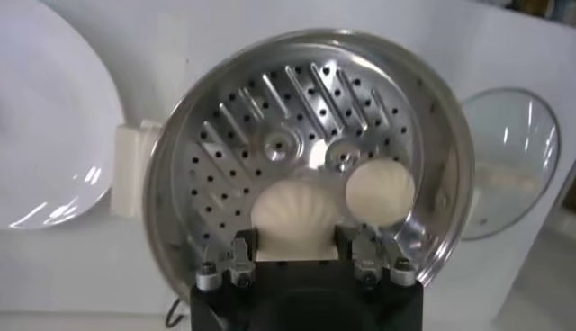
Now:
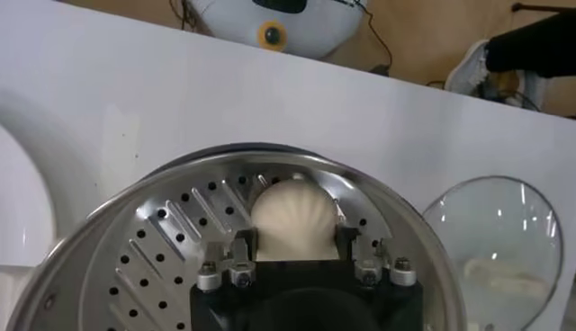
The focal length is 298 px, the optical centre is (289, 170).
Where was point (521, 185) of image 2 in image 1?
[530, 102]
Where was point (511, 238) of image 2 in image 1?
[516, 148]
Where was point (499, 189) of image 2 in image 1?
[512, 102]
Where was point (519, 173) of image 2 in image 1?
[534, 87]
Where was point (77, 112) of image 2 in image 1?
[132, 16]
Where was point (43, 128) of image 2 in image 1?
[103, 31]
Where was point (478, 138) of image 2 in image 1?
[500, 52]
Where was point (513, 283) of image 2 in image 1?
[511, 182]
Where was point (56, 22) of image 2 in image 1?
out of view
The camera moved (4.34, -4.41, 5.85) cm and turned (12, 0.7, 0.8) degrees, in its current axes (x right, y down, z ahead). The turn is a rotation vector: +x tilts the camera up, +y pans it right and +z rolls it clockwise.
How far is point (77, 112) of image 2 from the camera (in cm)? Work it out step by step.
Same point in image 1: (132, 16)
Lens distortion: small
Without the rotation = (132, 16) rotated by (-12, -0.7, -0.8) degrees = (138, 90)
Parallax in x = 138 - 77 = 61 px
Pixels from centre = 138 - 289 = -151 px
Depth = (focal length * move right - pixels from centre * move ahead) / parallax = (298 * 4.34 - (-151) * 5.85) / 61 = (1293.32 - (-883.35)) / 61 = 2176.67 / 61 = 35.7 cm
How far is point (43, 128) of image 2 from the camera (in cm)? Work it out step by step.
Same point in image 1: (103, 31)
Lens distortion: small
Without the rotation = (103, 31) rotated by (-12, -0.7, -0.8) degrees = (110, 103)
Parallax in x = 110 - 43 = 67 px
Pixels from centre = 110 - 289 = -179 px
Depth = (focal length * move right - pixels from centre * move ahead) / parallax = (298 * 4.34 - (-179) * 5.85) / 67 = (1293.32 - (-1047.15)) / 67 = 2340.47 / 67 = 34.9 cm
